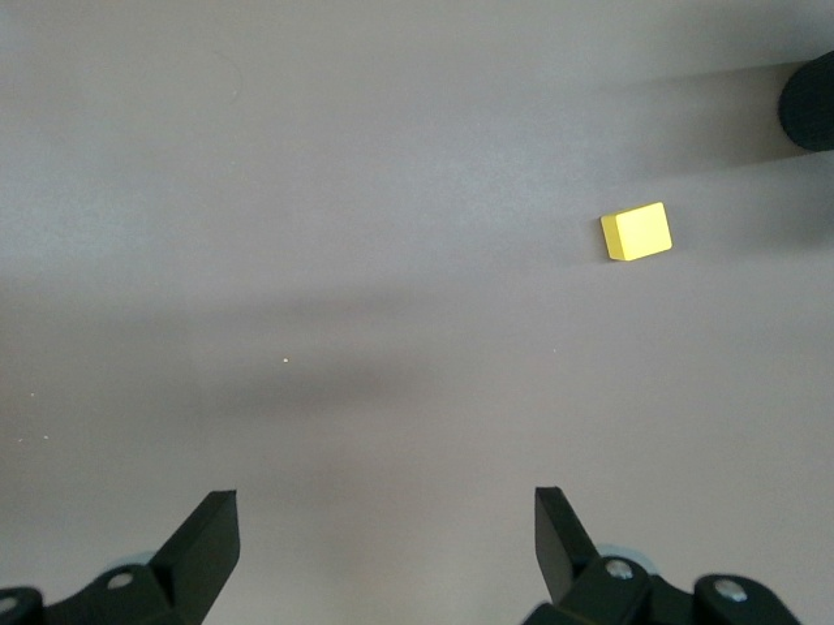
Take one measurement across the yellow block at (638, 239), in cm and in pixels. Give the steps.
Physical size ≈ 5.0 cm
Opposite edges: (631, 210), (643, 257)
Apparent size = √((643 - 631)² + (257 - 210)²) = 49 px
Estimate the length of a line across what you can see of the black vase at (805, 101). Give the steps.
Physical size ≈ 8.2 cm
Opposite edges: (805, 64), (805, 147)
Apparent size = 147 - 64 = 83 px
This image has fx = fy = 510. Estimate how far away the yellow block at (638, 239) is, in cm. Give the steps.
Depth = focal length × physical size / apparent size = 510 × 5.0 / 49 = 52.0 cm
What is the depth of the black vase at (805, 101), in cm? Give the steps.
Depth = focal length × physical size / apparent size = 510 × 8.2 / 83 = 50.4 cm
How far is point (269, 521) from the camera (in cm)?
62.0
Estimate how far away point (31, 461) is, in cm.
61.5
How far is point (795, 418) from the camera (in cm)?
58.6
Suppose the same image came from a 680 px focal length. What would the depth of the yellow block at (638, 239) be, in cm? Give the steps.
Depth = focal length × physical size / apparent size = 680 × 5.0 / 49 = 69.4 cm
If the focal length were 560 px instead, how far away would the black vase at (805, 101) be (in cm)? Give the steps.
Depth = focal length × physical size / apparent size = 560 × 8.2 / 83 = 55.3 cm
